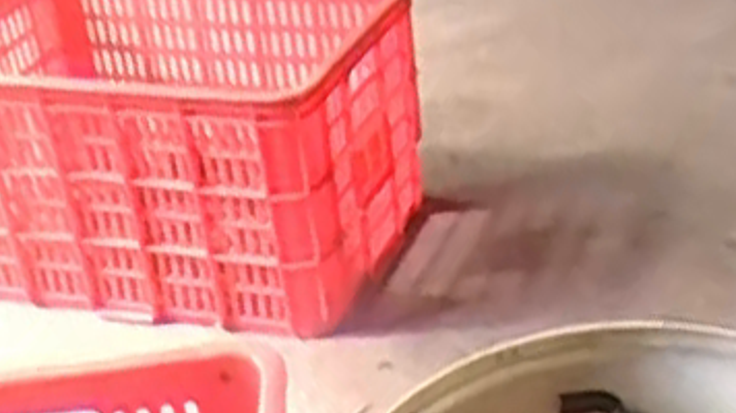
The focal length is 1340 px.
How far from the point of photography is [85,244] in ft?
5.165

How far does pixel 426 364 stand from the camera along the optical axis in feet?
4.625

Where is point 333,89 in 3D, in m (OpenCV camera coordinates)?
(-0.036, -0.125, 1.438)

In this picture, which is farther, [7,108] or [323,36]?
[323,36]

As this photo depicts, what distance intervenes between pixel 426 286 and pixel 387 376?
256 millimetres

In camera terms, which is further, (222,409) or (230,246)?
(230,246)

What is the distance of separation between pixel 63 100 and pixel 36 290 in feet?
0.953

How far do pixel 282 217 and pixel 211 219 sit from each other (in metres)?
0.085

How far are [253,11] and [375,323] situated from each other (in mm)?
492

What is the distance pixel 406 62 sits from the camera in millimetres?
1684

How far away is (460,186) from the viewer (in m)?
1.885

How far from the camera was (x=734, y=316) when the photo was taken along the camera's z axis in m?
1.468

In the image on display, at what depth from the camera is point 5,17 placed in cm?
183.5

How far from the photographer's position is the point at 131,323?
1.608 meters

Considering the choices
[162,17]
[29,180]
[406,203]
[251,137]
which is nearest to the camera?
[251,137]

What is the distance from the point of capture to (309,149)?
1418mm

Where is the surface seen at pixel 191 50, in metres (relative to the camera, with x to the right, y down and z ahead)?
(-0.245, -0.217, 1.882)

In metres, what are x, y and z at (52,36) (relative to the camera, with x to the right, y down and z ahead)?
(-0.432, -0.234, 1.873)

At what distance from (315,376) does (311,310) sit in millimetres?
100

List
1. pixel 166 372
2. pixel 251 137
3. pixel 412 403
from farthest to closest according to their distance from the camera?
pixel 251 137, pixel 166 372, pixel 412 403

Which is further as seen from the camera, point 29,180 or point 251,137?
point 29,180

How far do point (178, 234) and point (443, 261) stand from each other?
34.1cm

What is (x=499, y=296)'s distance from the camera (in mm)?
1616
